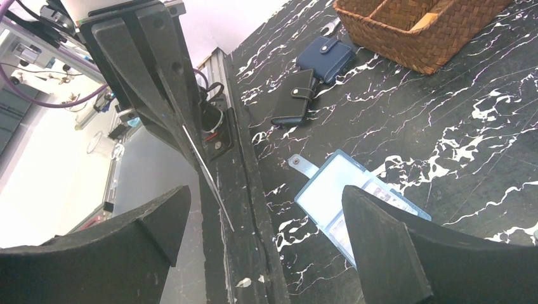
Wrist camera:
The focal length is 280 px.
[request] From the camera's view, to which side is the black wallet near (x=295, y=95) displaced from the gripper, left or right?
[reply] right
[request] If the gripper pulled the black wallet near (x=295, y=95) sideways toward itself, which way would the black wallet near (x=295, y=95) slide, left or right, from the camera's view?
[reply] left
